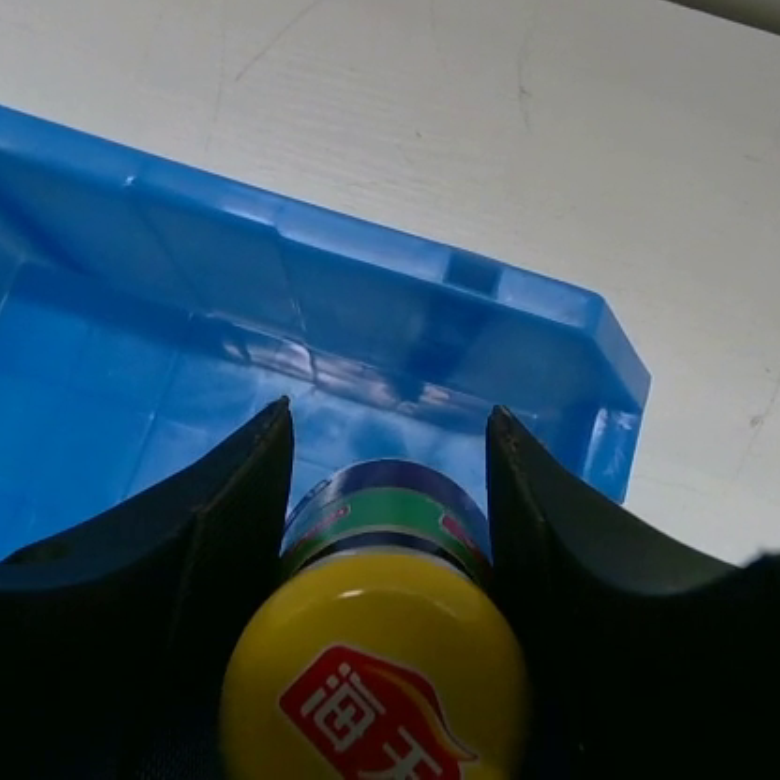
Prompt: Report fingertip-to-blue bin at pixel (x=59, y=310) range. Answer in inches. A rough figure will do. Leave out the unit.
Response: 7

